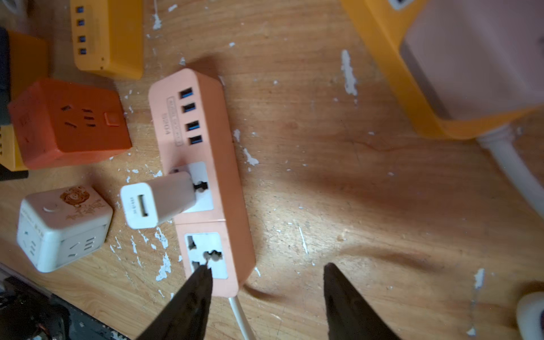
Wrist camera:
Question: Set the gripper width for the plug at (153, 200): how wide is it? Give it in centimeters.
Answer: 2.5cm

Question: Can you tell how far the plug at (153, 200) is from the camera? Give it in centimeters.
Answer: 11.3cm

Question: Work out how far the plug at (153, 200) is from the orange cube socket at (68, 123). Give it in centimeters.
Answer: 12.4cm

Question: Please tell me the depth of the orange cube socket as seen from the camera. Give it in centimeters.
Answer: 16.2cm

